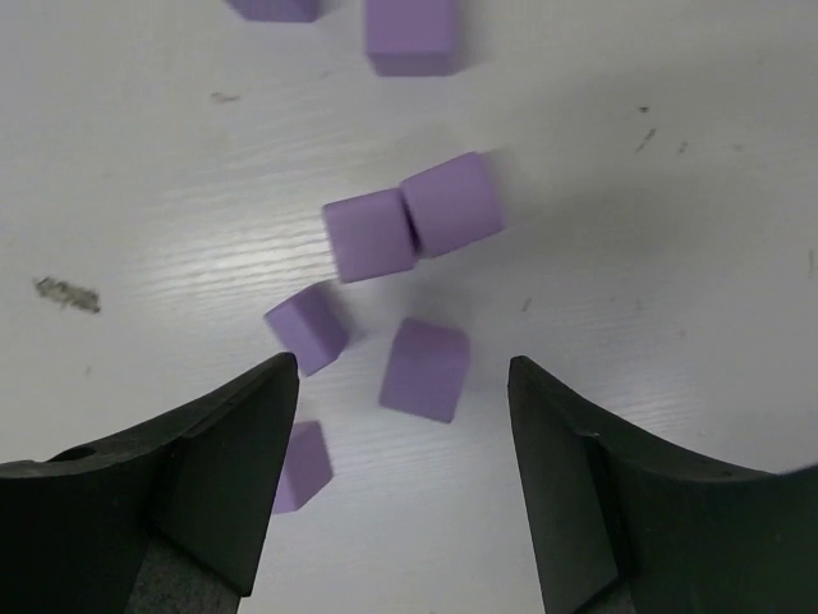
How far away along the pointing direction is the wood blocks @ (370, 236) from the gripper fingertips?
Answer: 54 mm
